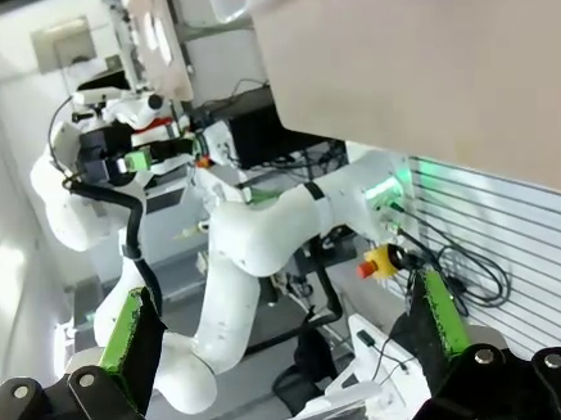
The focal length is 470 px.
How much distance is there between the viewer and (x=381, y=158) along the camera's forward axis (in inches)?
39.06

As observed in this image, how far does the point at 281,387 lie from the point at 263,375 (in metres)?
0.422

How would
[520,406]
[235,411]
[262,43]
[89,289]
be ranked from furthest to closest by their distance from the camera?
[89,289] → [235,411] → [262,43] → [520,406]

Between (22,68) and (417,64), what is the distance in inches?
222.06

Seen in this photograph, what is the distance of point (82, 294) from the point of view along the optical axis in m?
5.777

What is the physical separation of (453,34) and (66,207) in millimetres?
619

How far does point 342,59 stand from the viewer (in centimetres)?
74.5

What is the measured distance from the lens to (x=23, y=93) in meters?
5.017

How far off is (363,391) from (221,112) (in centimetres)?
145.1

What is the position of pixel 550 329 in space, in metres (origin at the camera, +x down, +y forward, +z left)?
(0.215, 0.707, -0.472)

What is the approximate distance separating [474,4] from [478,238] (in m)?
0.489

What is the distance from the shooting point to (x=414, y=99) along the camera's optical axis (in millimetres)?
619

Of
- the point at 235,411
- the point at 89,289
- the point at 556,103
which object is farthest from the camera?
the point at 89,289

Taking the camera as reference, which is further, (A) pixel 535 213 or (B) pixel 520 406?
(A) pixel 535 213

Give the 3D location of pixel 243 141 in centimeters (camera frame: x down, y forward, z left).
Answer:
(-30.0, 204.3, 16.4)

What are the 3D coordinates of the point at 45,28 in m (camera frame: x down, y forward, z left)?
(-2.146, 4.819, 2.829)

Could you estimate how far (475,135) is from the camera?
1.761ft

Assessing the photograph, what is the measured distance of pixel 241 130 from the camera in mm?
2028

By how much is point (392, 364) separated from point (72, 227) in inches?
31.16

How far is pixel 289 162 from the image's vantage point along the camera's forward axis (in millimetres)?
2276

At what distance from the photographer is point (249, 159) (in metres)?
2.075

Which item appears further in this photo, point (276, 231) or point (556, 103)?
point (276, 231)

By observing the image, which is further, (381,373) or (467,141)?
(381,373)
